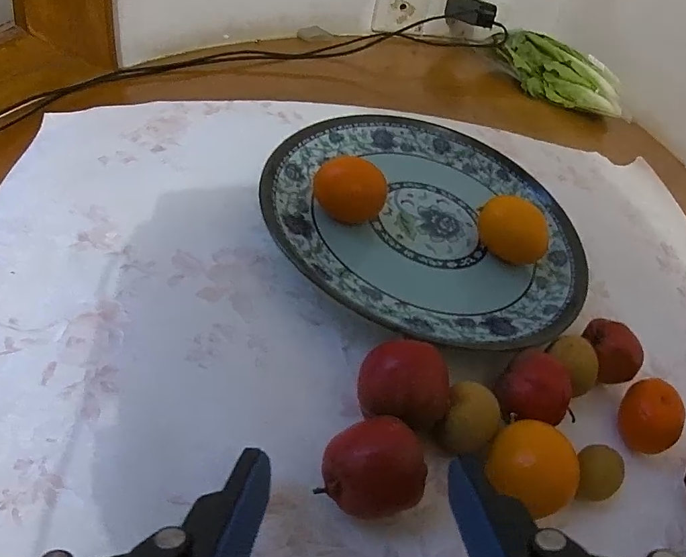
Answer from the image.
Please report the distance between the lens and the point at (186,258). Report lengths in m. 0.18m
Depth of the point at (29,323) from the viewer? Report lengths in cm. 14cm
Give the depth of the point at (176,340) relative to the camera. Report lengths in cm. 15cm
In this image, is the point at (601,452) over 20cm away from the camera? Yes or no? no
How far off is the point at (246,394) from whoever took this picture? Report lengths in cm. 14cm
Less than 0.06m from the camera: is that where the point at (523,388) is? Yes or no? no
